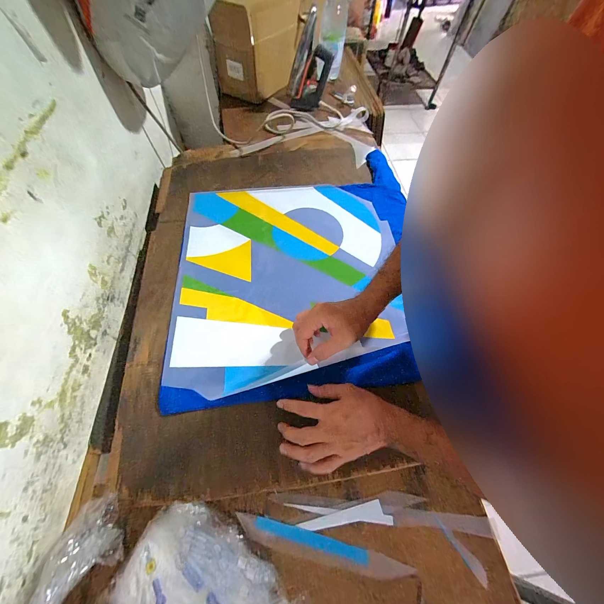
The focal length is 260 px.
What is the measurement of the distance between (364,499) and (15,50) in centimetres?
80.6

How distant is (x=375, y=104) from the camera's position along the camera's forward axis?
34.19 inches

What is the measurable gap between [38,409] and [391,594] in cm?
52.3

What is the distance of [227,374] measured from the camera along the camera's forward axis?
1.403 ft

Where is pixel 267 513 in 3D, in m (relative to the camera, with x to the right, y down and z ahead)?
(-0.049, 0.305, 0.373)

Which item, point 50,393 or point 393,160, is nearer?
point 50,393

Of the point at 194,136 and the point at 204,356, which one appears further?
the point at 194,136

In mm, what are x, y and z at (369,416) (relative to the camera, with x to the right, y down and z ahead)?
(95, 160, 360)

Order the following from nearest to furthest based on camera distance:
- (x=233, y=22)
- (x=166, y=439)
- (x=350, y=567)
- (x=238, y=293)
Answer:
(x=350, y=567)
(x=166, y=439)
(x=238, y=293)
(x=233, y=22)

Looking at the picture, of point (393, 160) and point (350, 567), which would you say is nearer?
point (350, 567)

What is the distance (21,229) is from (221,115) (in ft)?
2.46

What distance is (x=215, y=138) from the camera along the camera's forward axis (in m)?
1.10

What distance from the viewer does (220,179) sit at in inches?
27.02

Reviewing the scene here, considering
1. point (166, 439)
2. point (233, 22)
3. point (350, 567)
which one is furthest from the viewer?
point (233, 22)

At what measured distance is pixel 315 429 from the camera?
36.1 centimetres

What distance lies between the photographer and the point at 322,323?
15.47 inches

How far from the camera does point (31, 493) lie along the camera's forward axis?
32.7 centimetres

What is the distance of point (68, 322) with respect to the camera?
0.41 metres

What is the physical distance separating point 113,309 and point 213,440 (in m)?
0.33

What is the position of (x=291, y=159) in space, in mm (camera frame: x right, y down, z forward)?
(-29, -408, 740)

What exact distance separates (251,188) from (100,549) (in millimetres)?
708

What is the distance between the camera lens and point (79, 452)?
0.41 m

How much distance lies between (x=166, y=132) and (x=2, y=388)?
74.3cm
